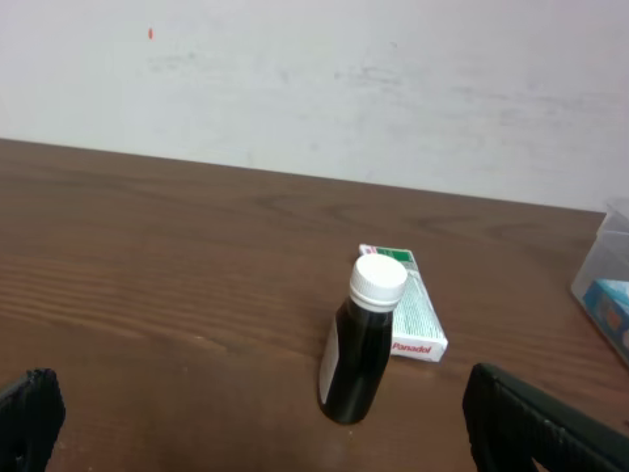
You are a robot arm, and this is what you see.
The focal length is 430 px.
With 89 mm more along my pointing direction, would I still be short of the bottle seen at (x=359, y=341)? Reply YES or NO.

YES

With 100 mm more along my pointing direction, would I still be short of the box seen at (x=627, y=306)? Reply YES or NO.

YES

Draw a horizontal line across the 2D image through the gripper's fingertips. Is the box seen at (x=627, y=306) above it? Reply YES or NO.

YES

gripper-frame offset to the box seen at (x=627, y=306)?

right by 31.8 cm / down by 13.9 cm / forward by 22.7 cm

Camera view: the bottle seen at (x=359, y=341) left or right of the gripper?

right

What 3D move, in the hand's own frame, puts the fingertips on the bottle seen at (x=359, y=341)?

right by 6.1 cm / down by 8.9 cm / forward by 12.2 cm

